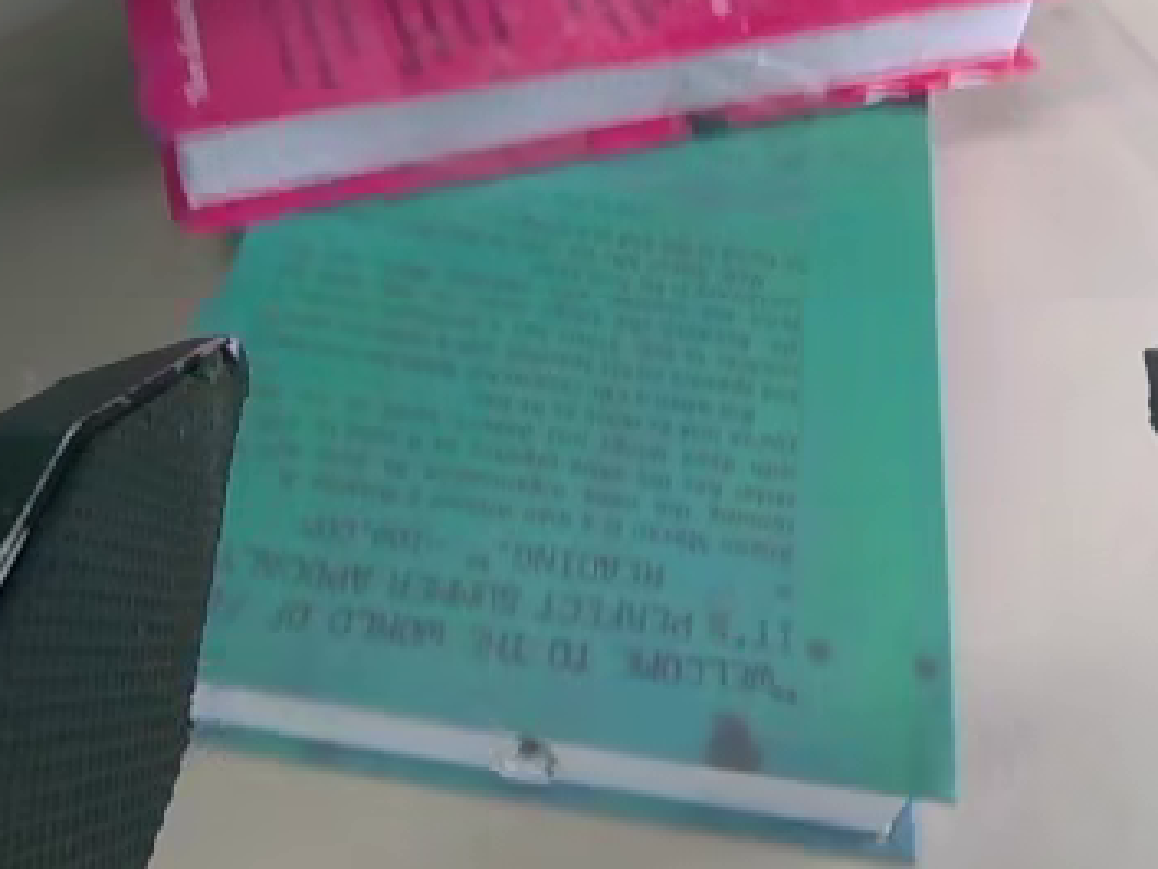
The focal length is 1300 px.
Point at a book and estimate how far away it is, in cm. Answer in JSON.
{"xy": [582, 532], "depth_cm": 25.7}
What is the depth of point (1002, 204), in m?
0.358
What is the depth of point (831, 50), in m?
0.335
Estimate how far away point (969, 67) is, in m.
0.353
